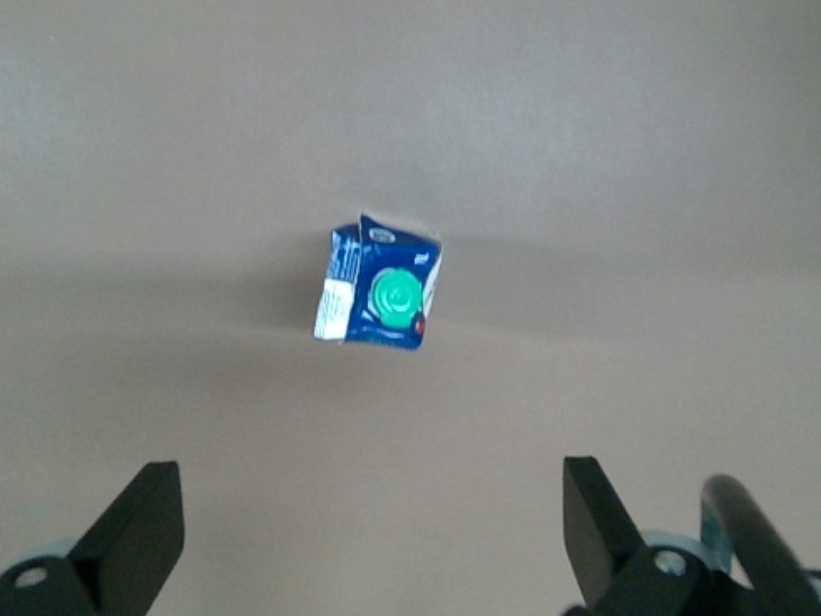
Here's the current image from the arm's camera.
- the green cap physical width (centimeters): 3.7
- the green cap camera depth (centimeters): 47.5
